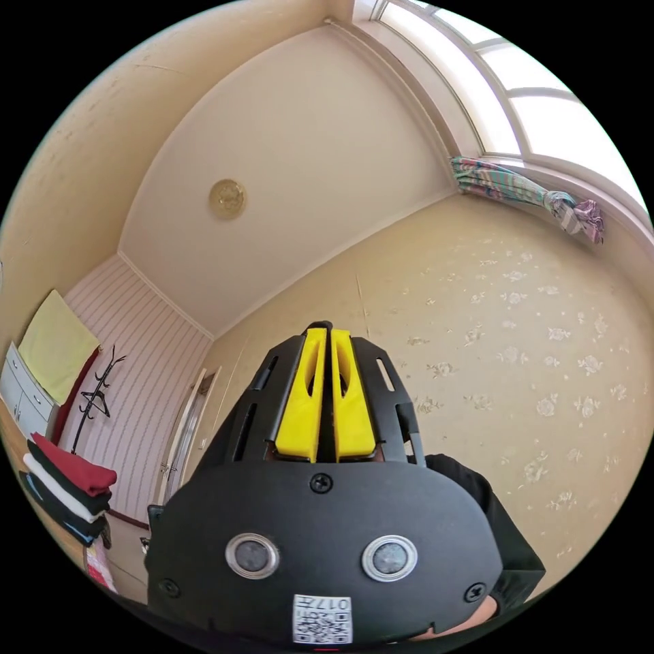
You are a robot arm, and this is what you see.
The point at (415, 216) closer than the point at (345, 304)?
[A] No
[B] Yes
A
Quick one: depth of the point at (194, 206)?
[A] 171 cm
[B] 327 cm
A
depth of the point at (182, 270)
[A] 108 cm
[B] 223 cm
B
